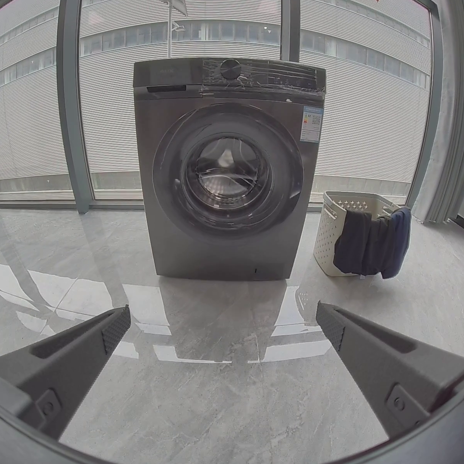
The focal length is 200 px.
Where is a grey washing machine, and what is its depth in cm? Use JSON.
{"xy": [228, 131], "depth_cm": 58.4}
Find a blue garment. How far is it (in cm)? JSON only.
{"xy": [401, 217], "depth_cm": 68.0}
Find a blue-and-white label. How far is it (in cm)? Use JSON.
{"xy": [313, 114], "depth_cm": 54.7}
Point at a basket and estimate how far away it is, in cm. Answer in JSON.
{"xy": [362, 203], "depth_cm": 93.5}
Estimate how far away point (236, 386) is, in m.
0.46
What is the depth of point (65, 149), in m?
1.19
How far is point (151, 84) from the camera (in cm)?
51.5
